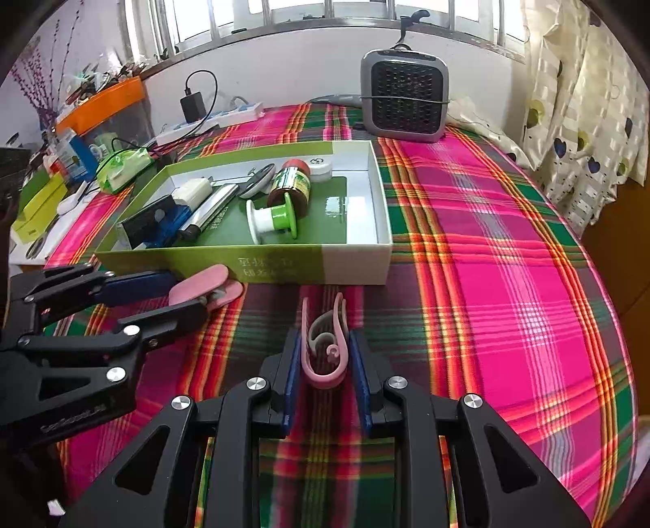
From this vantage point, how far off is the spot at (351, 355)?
0.104 m.
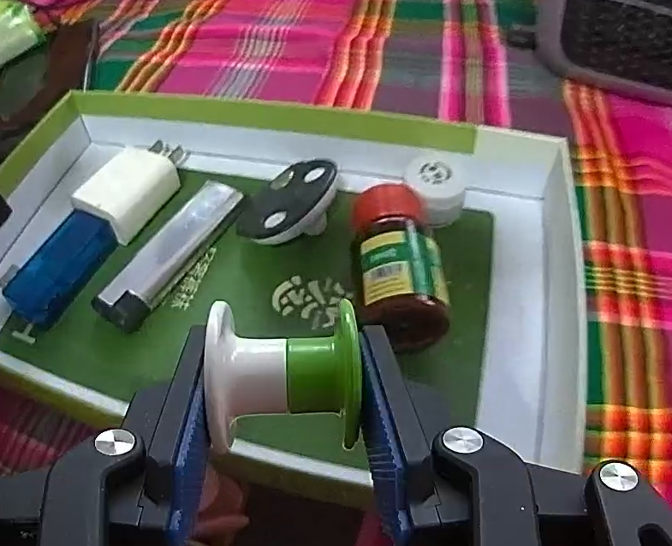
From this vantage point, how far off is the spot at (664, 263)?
0.200 m.
